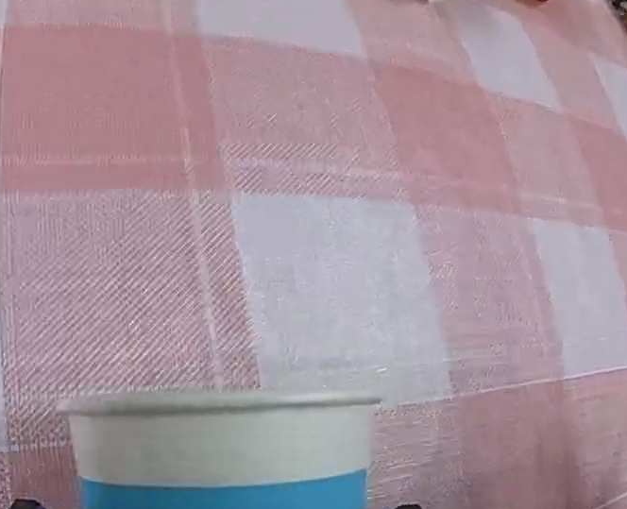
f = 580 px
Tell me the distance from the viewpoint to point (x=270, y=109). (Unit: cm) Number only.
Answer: 22
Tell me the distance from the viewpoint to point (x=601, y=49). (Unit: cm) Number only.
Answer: 41
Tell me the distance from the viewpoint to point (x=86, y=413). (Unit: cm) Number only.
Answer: 10
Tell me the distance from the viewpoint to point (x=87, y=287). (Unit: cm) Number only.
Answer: 16
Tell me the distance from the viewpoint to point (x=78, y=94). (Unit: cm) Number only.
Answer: 18
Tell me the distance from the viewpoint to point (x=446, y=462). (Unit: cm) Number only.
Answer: 20
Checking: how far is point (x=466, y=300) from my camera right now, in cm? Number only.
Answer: 23
